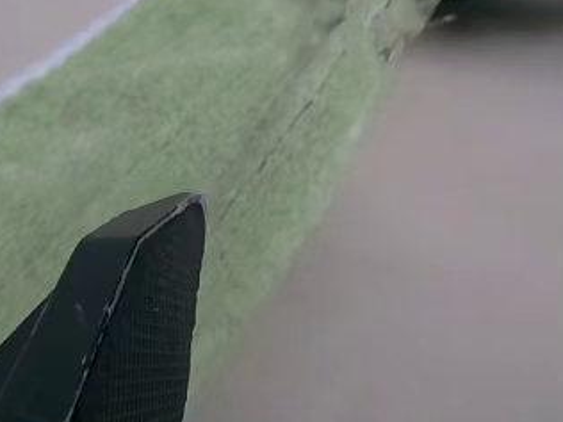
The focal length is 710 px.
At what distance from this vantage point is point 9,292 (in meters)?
0.172

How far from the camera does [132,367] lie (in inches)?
2.90

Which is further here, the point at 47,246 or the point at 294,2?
the point at 294,2

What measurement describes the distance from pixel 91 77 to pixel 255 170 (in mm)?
70

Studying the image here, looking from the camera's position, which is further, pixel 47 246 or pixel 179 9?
pixel 179 9

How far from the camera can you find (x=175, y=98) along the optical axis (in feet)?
0.725

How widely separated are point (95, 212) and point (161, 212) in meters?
0.102

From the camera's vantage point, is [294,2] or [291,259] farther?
[294,2]

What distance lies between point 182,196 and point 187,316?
0.054ft

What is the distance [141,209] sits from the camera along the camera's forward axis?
0.098 m

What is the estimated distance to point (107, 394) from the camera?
67 mm

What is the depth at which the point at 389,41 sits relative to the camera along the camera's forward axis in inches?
9.70

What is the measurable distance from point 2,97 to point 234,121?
77mm

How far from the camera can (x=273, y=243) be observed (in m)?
0.186

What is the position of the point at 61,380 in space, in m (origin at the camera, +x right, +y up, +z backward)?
(-0.019, -0.015, -0.063)

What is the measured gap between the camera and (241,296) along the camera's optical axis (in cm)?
17.4

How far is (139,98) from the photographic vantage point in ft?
0.727

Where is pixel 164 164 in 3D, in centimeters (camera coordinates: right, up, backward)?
(-3.3, 1.3, -20.2)

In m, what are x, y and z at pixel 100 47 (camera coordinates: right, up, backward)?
(-0.063, 0.057, -0.246)

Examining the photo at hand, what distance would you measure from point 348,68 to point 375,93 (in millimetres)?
12
